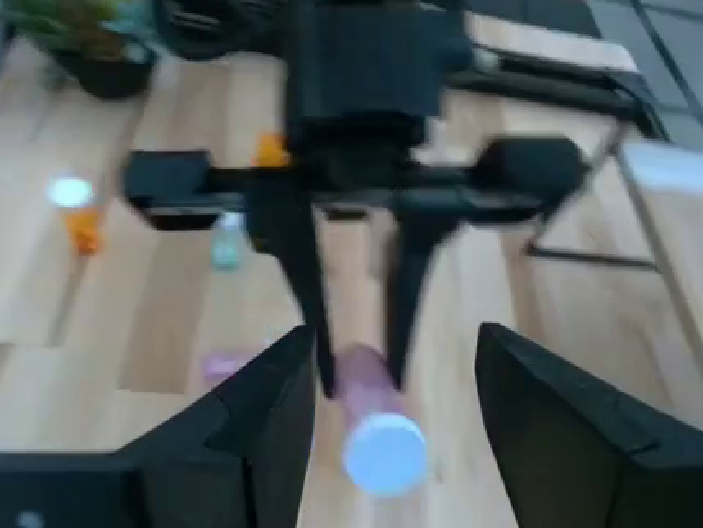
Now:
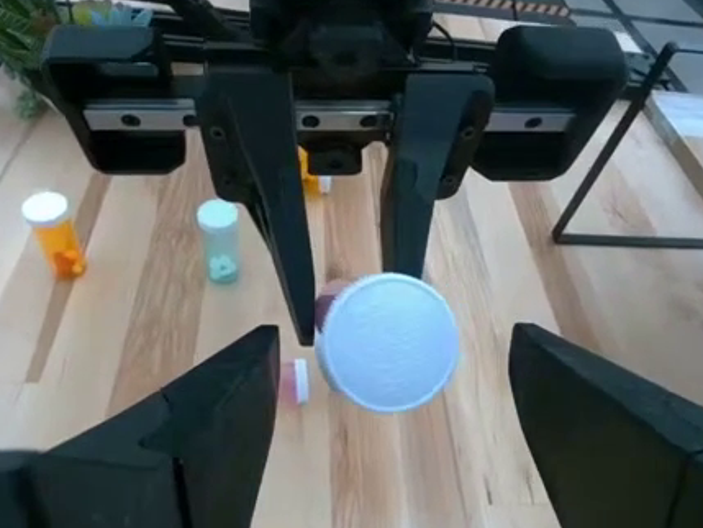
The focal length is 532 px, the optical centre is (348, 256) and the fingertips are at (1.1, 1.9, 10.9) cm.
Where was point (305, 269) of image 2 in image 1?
[322, 325]
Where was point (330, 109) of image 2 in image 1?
[344, 200]
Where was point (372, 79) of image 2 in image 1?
[380, 181]
